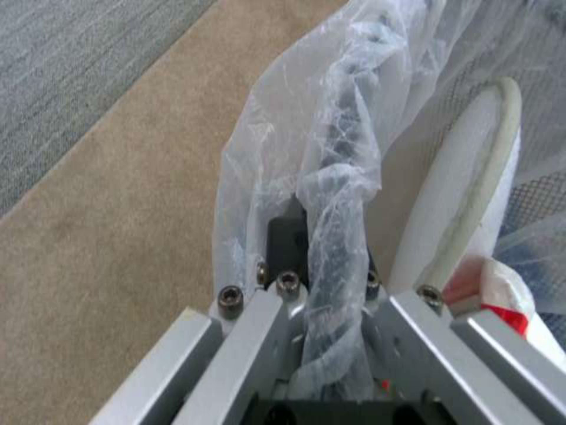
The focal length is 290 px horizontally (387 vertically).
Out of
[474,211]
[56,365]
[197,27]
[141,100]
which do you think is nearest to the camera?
[474,211]

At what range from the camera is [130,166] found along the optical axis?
18.77 inches

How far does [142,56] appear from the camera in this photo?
0.597 m

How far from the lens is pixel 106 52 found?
1.923 feet

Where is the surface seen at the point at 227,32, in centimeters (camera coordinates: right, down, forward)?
(-13.1, -32.4, 68.0)

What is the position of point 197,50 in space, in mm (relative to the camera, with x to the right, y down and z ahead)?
(-189, -271, 634)

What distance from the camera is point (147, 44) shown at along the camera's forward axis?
615 mm

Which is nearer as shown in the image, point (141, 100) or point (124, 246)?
point (124, 246)

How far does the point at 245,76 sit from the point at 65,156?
35.3cm

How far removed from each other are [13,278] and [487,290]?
0.515 metres

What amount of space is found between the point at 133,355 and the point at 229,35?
55.4cm

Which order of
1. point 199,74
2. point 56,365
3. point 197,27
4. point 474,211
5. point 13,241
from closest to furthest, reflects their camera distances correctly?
point 474,211 < point 56,365 < point 13,241 < point 199,74 < point 197,27

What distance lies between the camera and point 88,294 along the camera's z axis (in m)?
0.382

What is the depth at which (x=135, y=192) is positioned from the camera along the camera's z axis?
0.459 metres

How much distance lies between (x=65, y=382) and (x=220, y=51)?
21.24 inches

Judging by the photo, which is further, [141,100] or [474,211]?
[141,100]

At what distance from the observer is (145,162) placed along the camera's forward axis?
48.6 cm

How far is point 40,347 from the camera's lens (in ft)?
1.135

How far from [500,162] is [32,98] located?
0.680 m

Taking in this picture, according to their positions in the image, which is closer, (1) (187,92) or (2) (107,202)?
(2) (107,202)

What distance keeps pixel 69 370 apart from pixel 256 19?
664 mm

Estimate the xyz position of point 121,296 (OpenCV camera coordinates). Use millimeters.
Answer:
(-219, 84, 388)

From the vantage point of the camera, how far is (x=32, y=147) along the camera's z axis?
0.467 metres
